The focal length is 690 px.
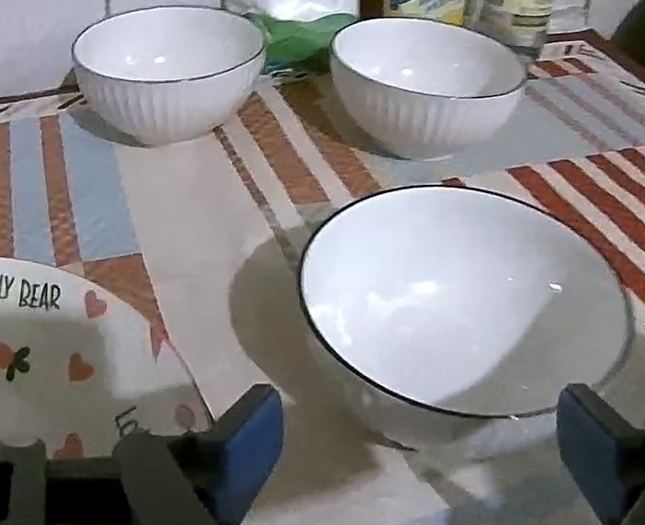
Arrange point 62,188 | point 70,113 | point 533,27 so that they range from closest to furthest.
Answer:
point 62,188 → point 70,113 → point 533,27

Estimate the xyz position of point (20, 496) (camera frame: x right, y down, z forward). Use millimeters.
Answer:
(-40, 30, 79)

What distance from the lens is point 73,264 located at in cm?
31.8

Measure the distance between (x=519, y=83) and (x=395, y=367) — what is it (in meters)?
0.197

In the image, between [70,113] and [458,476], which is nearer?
[458,476]

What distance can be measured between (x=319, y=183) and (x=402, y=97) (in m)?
0.067

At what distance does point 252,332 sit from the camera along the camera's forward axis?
11.47 inches

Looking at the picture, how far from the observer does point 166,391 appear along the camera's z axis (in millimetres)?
214

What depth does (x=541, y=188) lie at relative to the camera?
39.3 centimetres

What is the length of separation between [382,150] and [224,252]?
133 mm

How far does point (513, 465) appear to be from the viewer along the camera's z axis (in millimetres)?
245

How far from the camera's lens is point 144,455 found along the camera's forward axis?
0.096 metres

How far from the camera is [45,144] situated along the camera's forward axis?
395mm

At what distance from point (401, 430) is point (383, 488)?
3.7 cm

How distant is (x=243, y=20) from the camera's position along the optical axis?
0.416 m

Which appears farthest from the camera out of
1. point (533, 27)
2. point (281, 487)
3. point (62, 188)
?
point (533, 27)

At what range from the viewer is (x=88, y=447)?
0.216 m

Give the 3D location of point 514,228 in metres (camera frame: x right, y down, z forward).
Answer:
(0.078, -0.014, 0.272)

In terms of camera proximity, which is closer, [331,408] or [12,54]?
[331,408]

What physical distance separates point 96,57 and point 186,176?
4.07 inches

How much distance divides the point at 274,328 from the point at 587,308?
131 millimetres

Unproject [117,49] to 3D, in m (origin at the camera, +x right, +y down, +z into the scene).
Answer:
(-0.134, -0.134, 0.411)

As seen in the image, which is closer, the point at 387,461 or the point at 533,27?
the point at 387,461
